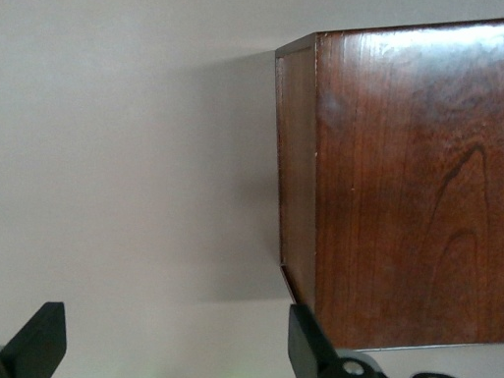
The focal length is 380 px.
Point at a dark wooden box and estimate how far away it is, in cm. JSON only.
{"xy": [395, 115], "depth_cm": 36.2}
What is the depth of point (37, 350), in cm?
12.5
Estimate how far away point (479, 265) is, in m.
0.398
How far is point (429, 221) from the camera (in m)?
0.387
